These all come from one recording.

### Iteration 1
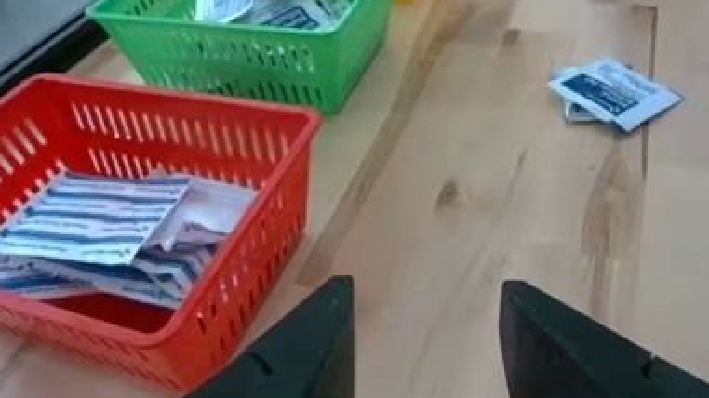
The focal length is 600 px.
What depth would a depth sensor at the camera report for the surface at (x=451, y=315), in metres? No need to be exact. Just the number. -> 0.23
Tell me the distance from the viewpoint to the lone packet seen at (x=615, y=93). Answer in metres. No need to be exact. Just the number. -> 0.31
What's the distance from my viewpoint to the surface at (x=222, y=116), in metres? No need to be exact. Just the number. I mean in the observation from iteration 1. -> 0.26

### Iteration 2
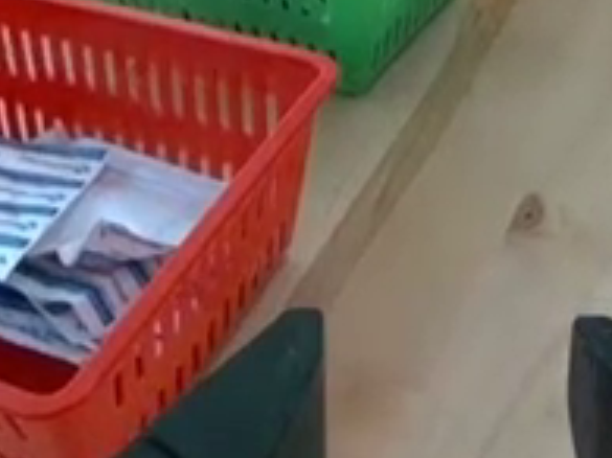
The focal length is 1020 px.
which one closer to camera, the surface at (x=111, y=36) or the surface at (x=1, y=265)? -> surface at (x=1, y=265)
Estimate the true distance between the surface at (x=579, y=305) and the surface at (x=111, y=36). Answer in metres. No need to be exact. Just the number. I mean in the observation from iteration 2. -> 0.14
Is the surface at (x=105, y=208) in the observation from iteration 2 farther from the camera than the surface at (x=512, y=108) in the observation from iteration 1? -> no
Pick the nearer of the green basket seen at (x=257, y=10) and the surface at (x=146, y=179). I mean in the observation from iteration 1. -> surface at (x=146, y=179)
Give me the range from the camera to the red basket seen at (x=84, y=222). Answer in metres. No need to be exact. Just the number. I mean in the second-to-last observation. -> 0.24
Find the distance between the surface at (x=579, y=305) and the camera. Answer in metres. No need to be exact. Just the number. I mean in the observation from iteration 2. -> 0.26
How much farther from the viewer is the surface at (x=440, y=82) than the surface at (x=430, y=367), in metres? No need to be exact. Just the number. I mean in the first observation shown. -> 0.13
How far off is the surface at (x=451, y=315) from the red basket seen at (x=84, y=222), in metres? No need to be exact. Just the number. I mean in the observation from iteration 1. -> 0.15
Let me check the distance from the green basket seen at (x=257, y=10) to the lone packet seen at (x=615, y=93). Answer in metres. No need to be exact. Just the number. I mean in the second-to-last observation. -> 0.20
